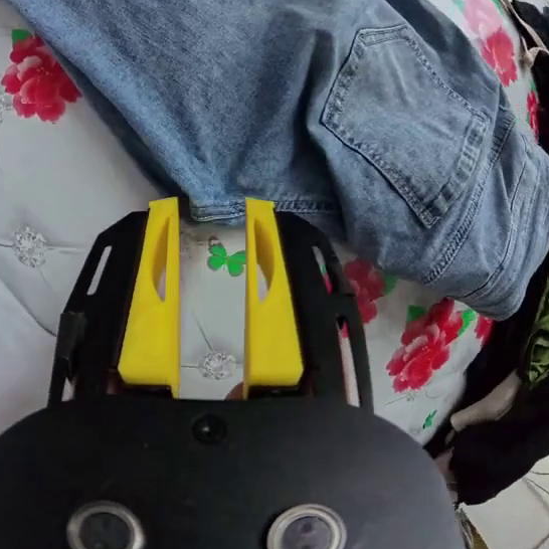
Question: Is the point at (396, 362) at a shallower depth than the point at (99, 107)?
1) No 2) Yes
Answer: 1)

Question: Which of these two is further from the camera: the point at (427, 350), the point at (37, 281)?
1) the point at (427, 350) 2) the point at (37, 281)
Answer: 1)

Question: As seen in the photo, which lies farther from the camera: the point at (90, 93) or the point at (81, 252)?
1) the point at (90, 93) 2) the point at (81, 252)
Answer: 2)

